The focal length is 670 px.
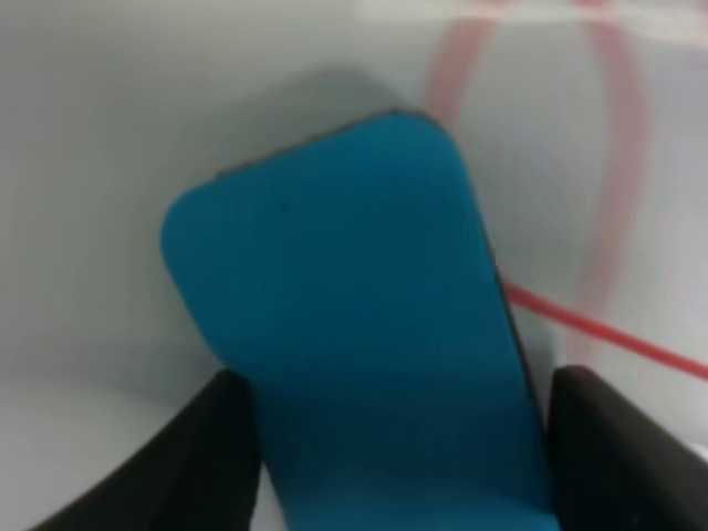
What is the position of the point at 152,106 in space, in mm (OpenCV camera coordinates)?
(-33, -26, 112)

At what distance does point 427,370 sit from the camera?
0.106 metres

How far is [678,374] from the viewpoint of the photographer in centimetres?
11.6

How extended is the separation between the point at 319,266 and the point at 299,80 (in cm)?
3.2

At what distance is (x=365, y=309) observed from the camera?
0.341 ft

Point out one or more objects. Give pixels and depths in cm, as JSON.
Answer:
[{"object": "eraser", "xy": [365, 333], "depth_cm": 10.5}]

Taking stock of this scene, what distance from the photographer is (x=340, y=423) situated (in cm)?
10.9

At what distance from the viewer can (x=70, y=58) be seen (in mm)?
112

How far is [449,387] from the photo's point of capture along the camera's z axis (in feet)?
0.348

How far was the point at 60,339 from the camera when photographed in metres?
0.121

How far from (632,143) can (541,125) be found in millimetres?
15

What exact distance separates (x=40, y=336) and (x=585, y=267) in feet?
0.315

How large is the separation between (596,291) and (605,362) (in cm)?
1.3

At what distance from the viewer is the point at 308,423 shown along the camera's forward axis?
10.9 centimetres

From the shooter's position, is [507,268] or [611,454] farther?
[507,268]

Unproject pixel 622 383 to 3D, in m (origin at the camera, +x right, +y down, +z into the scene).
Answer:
(0.046, 0.021, 0.117)
